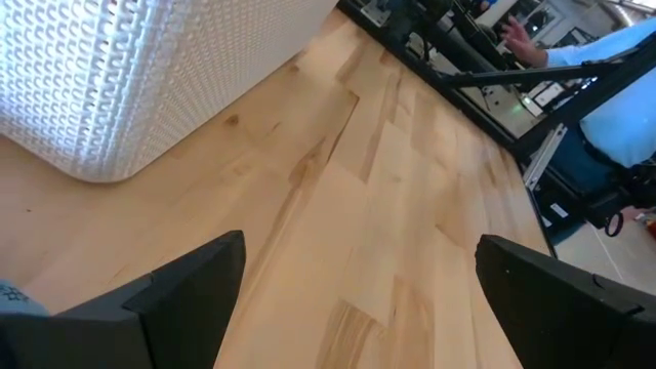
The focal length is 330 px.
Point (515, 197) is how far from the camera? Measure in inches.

21.8 inches

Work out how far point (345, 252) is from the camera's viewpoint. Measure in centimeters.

25.4 centimeters

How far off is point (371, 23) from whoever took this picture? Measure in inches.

25.1 inches

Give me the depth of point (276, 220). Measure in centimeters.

24.0 centimeters

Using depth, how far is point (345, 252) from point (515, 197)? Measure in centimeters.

42.5 centimeters

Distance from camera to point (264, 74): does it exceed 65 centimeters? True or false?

False

